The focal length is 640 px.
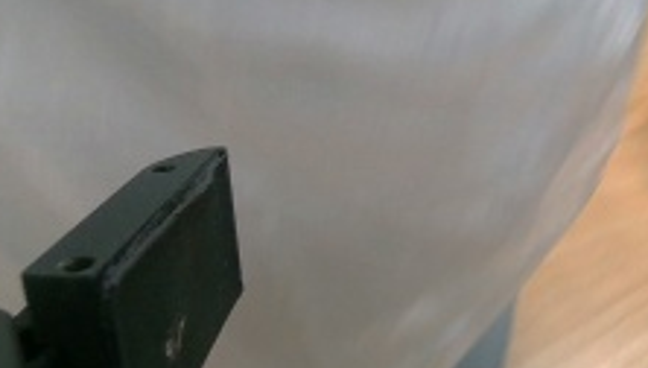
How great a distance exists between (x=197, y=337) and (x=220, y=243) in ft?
0.050

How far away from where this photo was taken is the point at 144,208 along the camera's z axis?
8.6 centimetres

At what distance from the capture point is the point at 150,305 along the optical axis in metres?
0.080

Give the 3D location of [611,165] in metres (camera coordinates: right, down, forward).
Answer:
(0.192, -0.013, 0.400)

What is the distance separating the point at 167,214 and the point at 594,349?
265mm

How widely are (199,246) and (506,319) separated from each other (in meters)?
0.208

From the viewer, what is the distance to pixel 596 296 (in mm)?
315

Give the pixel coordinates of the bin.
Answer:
(255, 65)

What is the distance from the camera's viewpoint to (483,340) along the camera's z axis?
0.863ft

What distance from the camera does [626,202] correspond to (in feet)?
1.210

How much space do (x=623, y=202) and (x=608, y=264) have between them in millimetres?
57

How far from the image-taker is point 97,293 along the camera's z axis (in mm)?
72

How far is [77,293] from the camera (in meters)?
0.072

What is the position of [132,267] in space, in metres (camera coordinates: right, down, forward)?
(-0.021, 0.009, 0.076)

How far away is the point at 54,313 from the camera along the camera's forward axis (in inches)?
2.92
